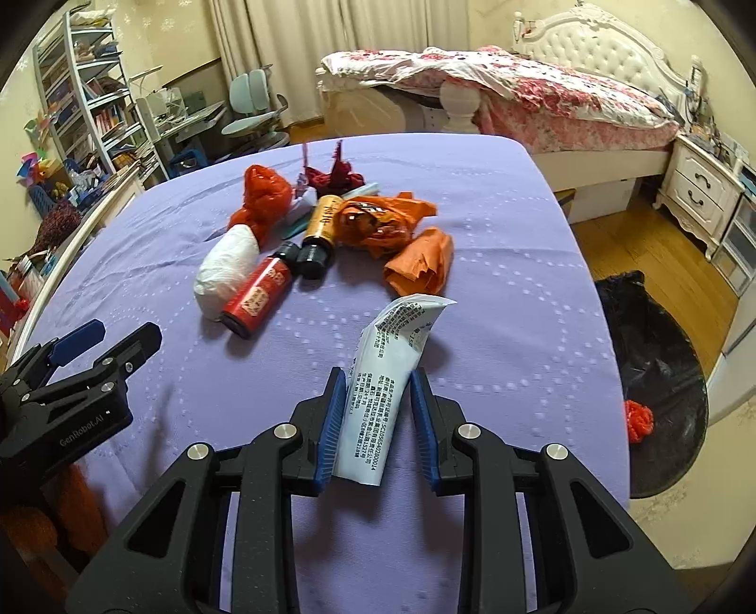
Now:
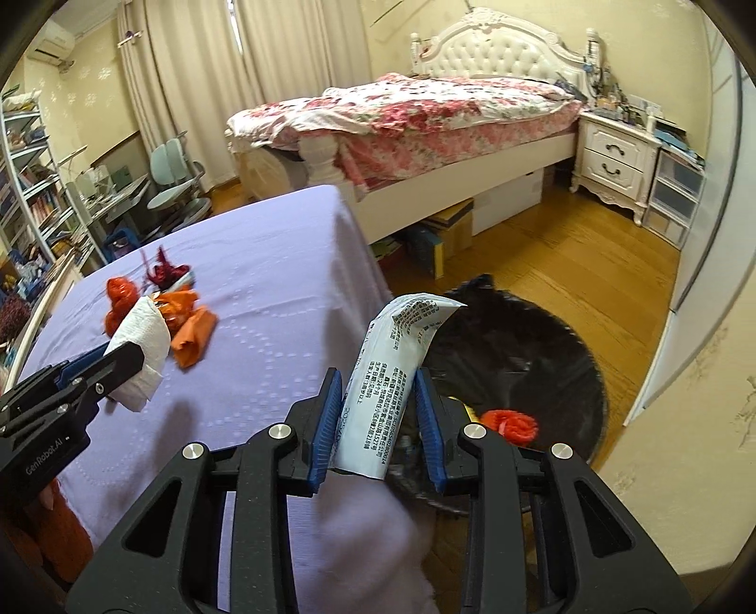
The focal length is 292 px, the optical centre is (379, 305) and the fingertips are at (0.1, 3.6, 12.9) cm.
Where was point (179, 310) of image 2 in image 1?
[410, 222]
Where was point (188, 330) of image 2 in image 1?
[427, 255]
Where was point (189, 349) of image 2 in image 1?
[426, 281]
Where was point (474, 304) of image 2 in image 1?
[623, 296]
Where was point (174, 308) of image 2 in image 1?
[402, 218]
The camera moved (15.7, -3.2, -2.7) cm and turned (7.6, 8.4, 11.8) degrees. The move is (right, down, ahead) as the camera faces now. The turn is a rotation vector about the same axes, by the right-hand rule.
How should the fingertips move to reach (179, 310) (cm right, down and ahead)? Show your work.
Same point in image 1: (410, 222)
Lens distortion: too large to triangulate
Depth ~ 20.8 cm
Right of the camera ~ -17.2 cm
Down from the camera ~ 0.4 cm
From the fingertips = (right, down, depth) - fingertips = (-17.2, 0.4, 20.8) - (0.1, 3.6, 12.9) = (-17.3, -3.2, 7.9) cm
Between the fingers? no
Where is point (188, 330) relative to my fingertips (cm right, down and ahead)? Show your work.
Same point in image 1: (427, 255)
Lens distortion: too large to triangulate
Depth ~ 19.9 cm
Right of the camera ~ -15.4 cm
Down from the camera ~ 2.1 cm
From the fingertips = (right, down, depth) - fingertips = (-15.4, 2.1, 19.9) - (0.1, 3.6, 12.9) = (-15.5, -1.5, 7.0) cm
Between the fingers? no
